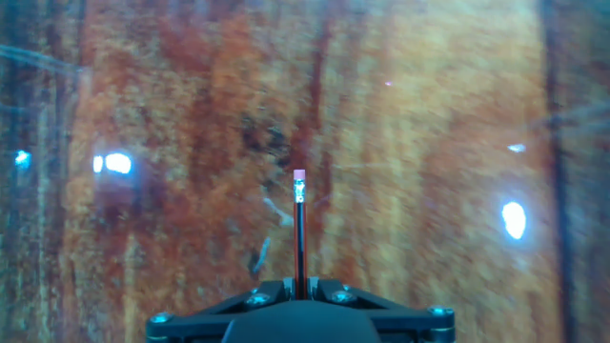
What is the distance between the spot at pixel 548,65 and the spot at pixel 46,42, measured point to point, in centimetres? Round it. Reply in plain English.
I'd say 36 cm.
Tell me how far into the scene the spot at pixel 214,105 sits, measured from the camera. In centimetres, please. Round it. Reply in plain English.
The depth is 31 cm.
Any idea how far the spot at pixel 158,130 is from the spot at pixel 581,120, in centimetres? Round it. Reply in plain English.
They're about 30 cm apart.
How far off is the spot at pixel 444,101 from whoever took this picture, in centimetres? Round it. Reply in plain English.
The camera is 30 cm from the spot at pixel 444,101.
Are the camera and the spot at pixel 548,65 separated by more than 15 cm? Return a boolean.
true
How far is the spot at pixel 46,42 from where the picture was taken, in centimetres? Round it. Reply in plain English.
That's 32 cm.
